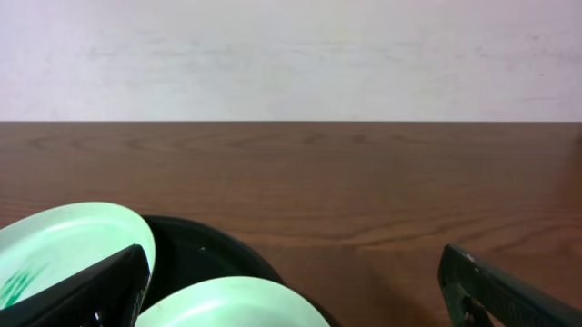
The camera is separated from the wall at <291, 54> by 21.2 in.
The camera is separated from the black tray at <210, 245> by 12.5 in.
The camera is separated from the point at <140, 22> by 20.6 in.
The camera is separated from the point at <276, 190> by 16.1 in.
